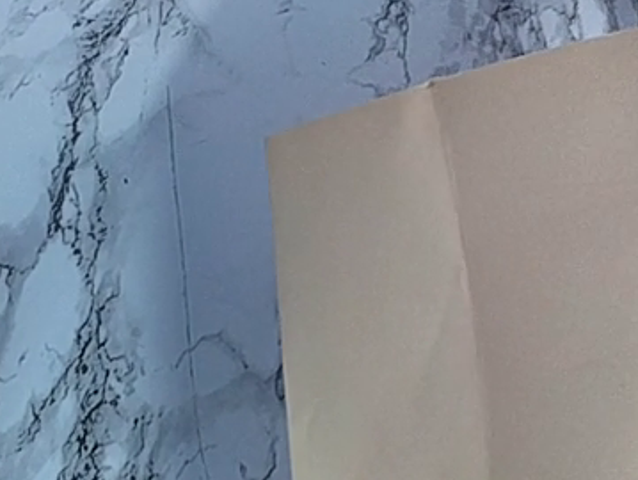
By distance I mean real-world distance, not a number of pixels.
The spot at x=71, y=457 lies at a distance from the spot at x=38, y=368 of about 35 mm.
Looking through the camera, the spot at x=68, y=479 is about 188 mm away.
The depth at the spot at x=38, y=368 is 196 mm.
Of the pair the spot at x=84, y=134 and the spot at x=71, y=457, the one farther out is the spot at x=84, y=134.
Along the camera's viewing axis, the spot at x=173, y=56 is 257 mm out.
